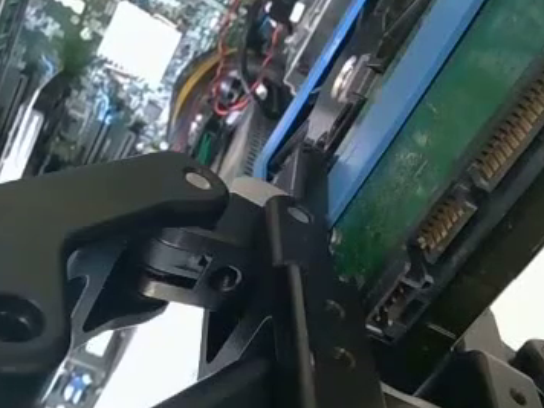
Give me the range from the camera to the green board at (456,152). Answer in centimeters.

10.7 centimeters.

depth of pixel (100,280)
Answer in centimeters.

10.0 centimeters.

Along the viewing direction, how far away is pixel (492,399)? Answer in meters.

0.088 meters.

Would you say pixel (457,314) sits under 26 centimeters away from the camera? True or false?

True.

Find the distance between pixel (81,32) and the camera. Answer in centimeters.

43.1 centimeters.

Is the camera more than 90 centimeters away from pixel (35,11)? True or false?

False.

